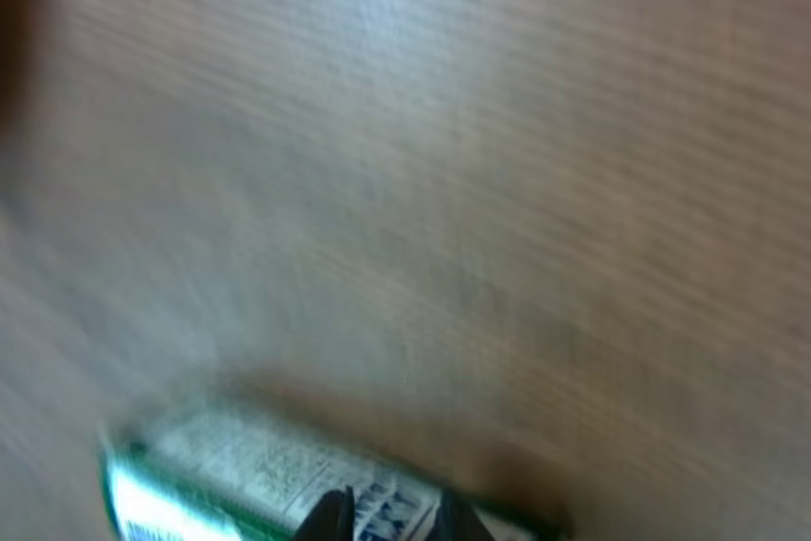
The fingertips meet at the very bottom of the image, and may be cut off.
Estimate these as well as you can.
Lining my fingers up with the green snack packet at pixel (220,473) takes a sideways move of 37 mm left.
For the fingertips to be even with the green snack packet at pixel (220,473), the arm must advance 24 mm.
